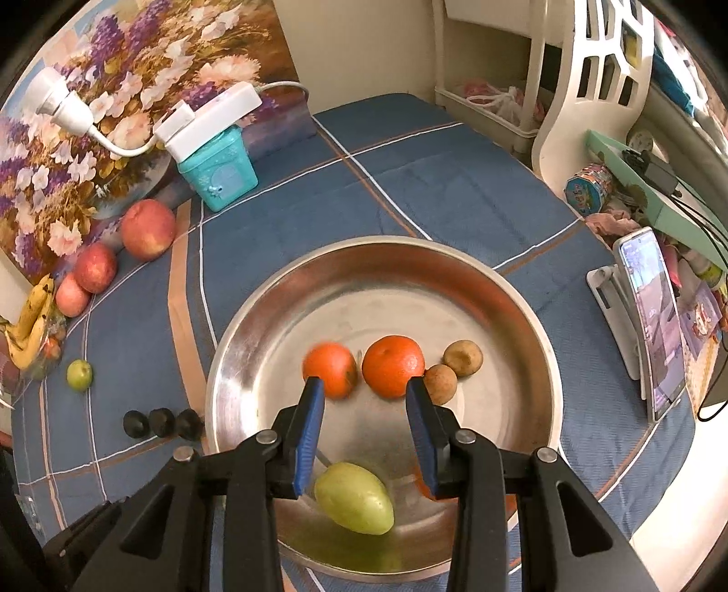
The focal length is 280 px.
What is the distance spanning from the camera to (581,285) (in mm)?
195

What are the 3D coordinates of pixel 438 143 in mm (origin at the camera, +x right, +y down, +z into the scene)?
(95, -214, 297)

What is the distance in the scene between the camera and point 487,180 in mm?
259

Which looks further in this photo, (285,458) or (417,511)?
(417,511)

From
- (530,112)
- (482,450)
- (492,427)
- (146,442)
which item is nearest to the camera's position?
(482,450)

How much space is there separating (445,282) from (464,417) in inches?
3.79

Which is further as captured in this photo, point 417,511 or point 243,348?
point 243,348

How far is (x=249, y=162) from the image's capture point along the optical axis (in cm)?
27.3

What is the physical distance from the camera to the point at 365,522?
123 millimetres

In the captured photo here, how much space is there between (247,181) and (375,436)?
302mm

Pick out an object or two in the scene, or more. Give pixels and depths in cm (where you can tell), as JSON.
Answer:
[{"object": "big metal bowl", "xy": [500, 291], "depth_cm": 17.1}, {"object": "stand", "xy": [619, 328]}, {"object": "green pear-shaped fruit", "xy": [355, 497], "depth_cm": 12.8}, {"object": "teal box", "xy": [220, 175], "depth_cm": 25.7}]

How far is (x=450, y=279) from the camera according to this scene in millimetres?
193

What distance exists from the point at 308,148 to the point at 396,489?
1.261 feet

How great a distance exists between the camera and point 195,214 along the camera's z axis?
0.30 meters

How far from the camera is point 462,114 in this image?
0.37m

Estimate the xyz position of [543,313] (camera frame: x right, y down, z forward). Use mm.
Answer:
(144, 1, 190)

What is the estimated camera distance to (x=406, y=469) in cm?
16.0
